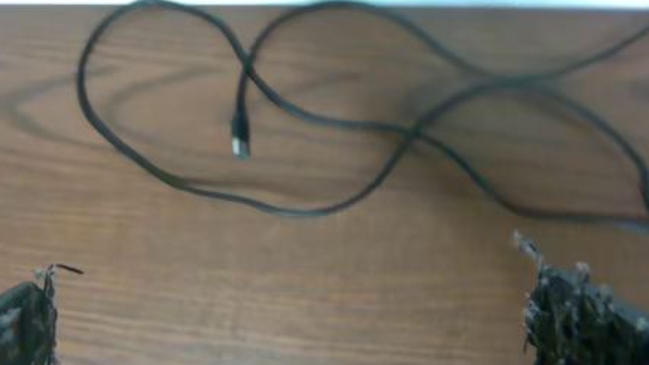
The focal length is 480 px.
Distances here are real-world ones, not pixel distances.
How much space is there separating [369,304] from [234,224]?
10.9 centimetres

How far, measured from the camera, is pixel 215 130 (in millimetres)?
369

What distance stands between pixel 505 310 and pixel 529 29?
0.716ft

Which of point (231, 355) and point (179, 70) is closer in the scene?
point (231, 355)

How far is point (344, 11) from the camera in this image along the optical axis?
1.310ft

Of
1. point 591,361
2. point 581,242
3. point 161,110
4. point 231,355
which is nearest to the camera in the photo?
point 591,361

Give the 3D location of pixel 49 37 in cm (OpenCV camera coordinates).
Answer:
(-24.3, -12.7, 39.6)

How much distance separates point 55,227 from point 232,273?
0.14 m

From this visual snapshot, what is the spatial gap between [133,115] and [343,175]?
0.572 feet

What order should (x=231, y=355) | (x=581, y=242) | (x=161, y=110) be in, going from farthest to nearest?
(x=161, y=110)
(x=581, y=242)
(x=231, y=355)

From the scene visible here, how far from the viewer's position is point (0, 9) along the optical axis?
40.5 centimetres

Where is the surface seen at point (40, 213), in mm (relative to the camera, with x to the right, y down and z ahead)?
(-216, 24, 350)

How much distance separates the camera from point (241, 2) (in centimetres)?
39.9

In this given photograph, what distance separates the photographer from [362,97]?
14.82 inches

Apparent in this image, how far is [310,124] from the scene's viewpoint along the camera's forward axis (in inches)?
14.56

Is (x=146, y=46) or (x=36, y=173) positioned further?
(x=146, y=46)

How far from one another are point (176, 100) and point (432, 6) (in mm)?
224

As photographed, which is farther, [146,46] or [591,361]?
[146,46]

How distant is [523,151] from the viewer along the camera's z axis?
0.36 metres

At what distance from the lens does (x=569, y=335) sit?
8.5 centimetres

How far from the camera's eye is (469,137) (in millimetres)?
367

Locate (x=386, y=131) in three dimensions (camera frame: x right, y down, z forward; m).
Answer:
(0.045, -0.038, 0.368)

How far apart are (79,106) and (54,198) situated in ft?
0.26
